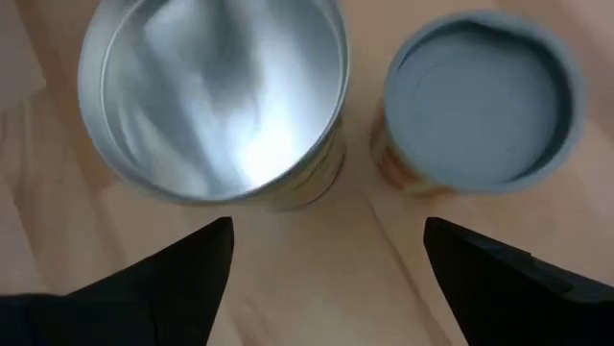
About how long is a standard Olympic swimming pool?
A standard Olympic swimming pool is 50 metres long.
I want the one farther from the camera, the spot at pixel (267, 60) or the blue-lidded can at (482, 96). Reply in plain English.
Measured from the camera, the farther of the spot at pixel (267, 60) and the blue-lidded can at (482, 96) is the blue-lidded can at (482, 96).
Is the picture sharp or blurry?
The picture is rather blurry, with soft edges and little fine detail.
From the camera's viewpoint, is the spot at pixel (40, 73) closer in than the spot at pixel (398, 142)?
No
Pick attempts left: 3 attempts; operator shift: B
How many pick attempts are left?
There are 3 attempts left.
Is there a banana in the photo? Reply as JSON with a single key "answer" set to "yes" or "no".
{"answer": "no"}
Do you think the spot at pixel (523, 82) or the silver-topped can at (213, 100) is closer to the camera? Reply in plain English.
Between the spot at pixel (523, 82) and the silver-topped can at (213, 100), the one that comes first in depth is the silver-topped can at (213, 100).
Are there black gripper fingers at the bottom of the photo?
Yes, there are.
